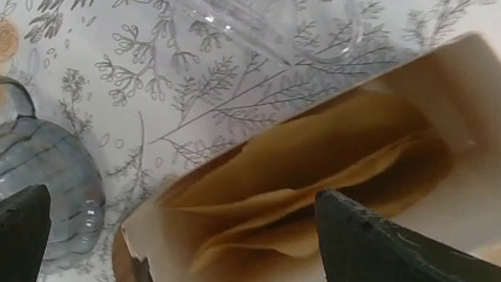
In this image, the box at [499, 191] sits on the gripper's right.
